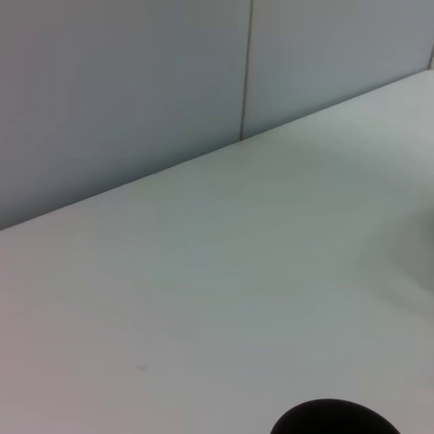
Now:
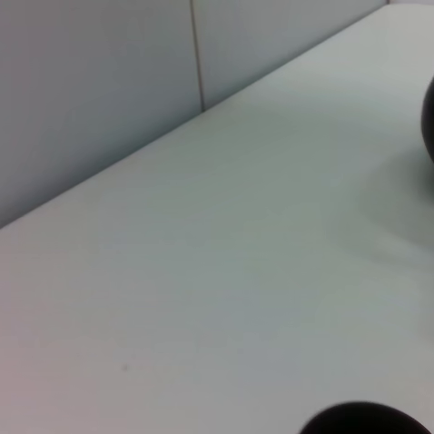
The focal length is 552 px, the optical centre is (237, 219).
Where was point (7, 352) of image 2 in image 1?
[30, 336]
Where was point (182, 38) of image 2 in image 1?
[235, 68]
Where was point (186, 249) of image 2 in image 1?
[213, 266]
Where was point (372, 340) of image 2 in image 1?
[386, 384]
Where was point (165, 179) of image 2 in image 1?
[200, 197]
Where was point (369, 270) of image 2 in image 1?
[390, 315]
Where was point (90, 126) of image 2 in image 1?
[136, 136]
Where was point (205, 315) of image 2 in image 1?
[225, 332]
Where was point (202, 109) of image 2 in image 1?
[241, 137]
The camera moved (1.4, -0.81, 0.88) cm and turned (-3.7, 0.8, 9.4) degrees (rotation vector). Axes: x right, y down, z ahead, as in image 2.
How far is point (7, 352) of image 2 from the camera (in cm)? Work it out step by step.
In image 1: (30, 336)
Lens distortion: small
Without the rotation = (30, 336) rotated by (3.7, -0.8, -9.4) degrees = (43, 332)
Disparity in x = 43 - 7 = 36 px
Pixels from centre = 43 - 237 = -194 px
Depth = (focal length * move right - pixels from centre * move ahead) / disparity = (552 * 1.4 - (-194) * 0.88) / 36 = (772.8 - (-170.72)) / 36 = 943.52 / 36 = 26.2 cm
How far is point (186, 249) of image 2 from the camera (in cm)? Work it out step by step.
In image 1: (213, 266)
Lens distortion: small
Without the rotation = (213, 266) rotated by (3.7, -0.8, -9.4) degrees = (210, 234)
Disparity in x = 210 - 186 = 24 px
Pixels from centre = 210 - 237 = -27 px
Depth = (focal length * move right - pixels from centre * move ahead) / disparity = (552 * 1.4 - (-27) * 0.88) / 24 = (772.8 - (-23.76)) / 24 = 796.56 / 24 = 33.2 cm
